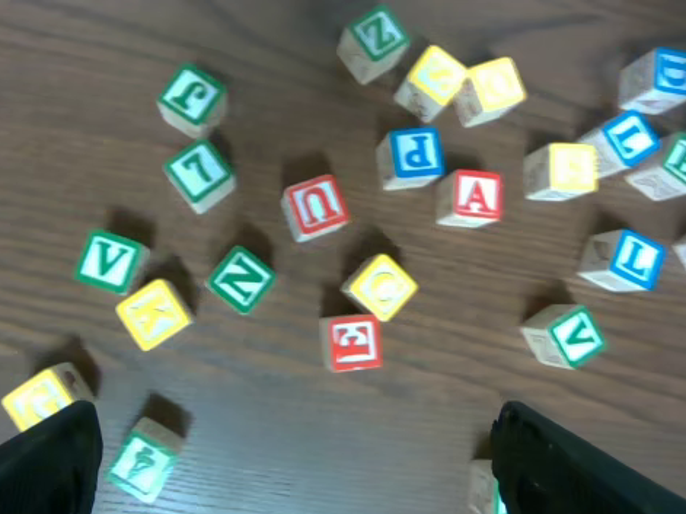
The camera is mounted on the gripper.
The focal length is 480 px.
Q1. Which direction word would mislead someone about where the pale yellow-faced cube seen at <430, 86> is relative to the yellow cube seen at <152, 312>, left or right?
A1. left

Q2. If arms enter from the left and right edges of the photo and the nearer arm always does the grasp, should the left arm take the yellow cube seen at <152, 312>?
A2. yes

